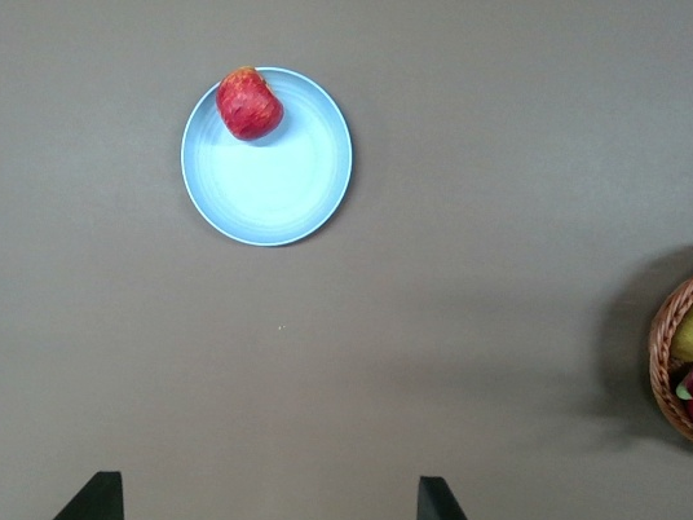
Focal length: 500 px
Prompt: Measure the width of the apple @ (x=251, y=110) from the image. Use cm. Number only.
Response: 5.8

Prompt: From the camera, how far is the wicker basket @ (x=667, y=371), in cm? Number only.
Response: 56.0

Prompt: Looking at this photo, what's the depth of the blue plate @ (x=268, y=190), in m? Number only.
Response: 0.598

